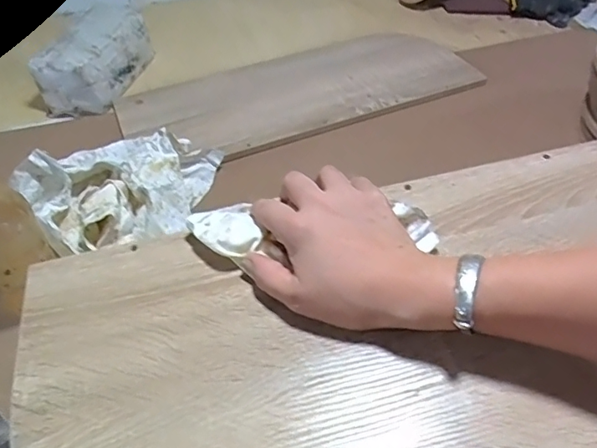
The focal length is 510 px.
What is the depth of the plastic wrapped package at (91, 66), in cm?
88.5
